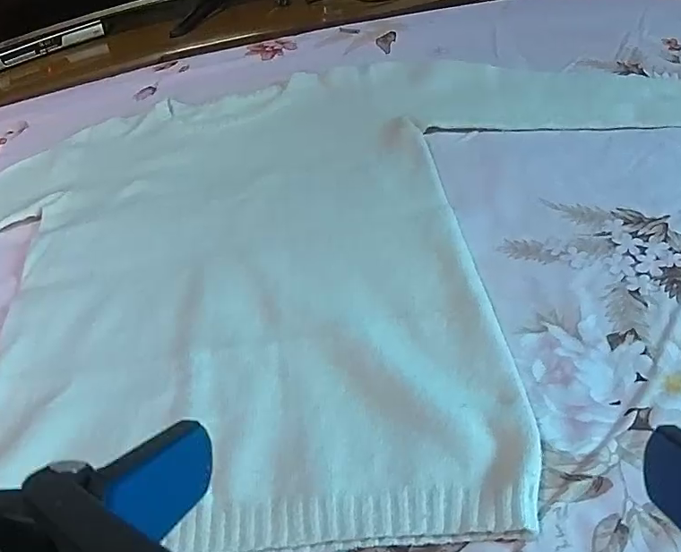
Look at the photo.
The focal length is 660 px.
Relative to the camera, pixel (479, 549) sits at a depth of twelve inches.
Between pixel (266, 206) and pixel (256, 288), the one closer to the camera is pixel (256, 288).
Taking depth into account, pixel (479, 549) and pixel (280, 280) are ten inches apart.
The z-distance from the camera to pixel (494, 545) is twelve inches.
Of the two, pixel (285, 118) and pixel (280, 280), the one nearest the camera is pixel (280, 280).
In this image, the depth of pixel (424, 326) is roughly sixteen inches.
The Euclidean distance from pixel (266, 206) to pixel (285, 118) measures six inches.
